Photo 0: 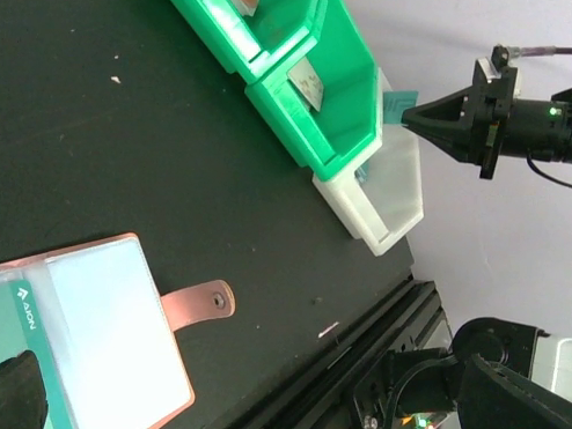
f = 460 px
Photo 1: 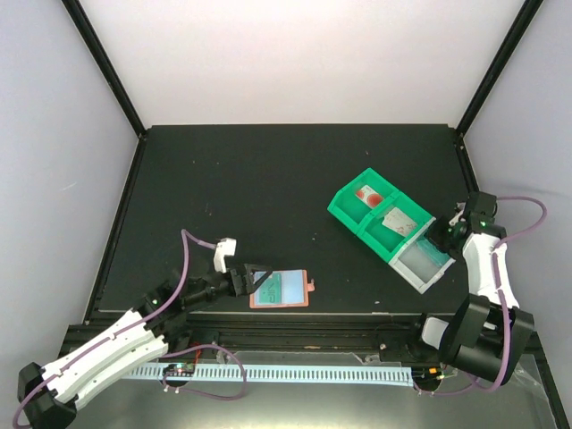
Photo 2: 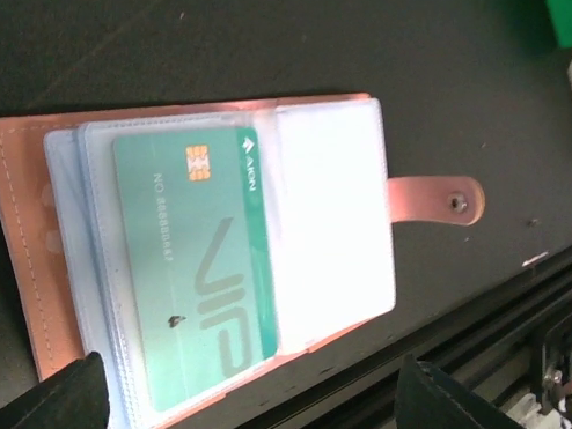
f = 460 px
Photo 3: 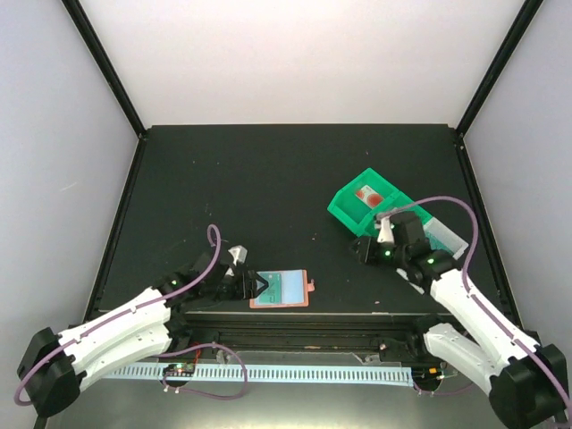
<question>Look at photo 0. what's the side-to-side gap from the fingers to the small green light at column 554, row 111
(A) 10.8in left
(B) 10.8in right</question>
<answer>B</answer>
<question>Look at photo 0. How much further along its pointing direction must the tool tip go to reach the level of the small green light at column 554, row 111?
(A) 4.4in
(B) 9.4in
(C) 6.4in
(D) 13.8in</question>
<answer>D</answer>
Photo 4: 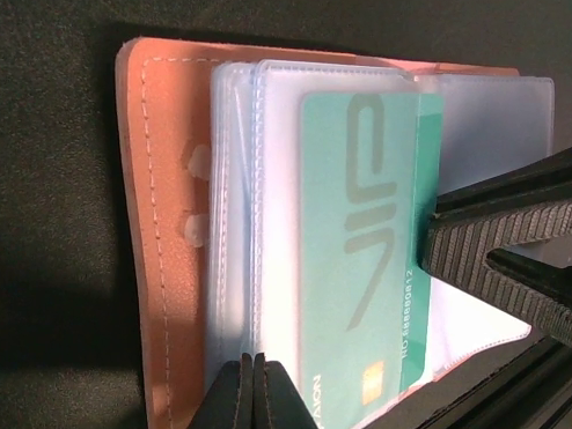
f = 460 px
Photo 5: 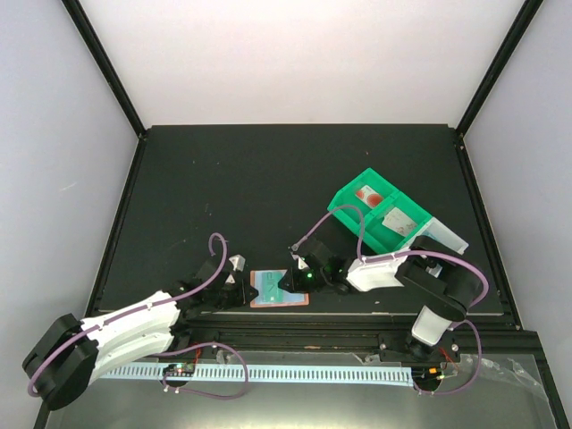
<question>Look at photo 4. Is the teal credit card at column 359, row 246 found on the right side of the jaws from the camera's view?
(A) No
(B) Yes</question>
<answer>B</answer>
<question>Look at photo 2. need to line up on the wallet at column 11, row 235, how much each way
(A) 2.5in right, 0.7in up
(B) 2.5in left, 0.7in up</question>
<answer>B</answer>
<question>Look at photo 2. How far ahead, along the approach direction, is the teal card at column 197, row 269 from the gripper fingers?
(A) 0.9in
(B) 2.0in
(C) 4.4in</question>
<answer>B</answer>
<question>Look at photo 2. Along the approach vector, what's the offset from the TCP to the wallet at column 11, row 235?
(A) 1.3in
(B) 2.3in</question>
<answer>A</answer>
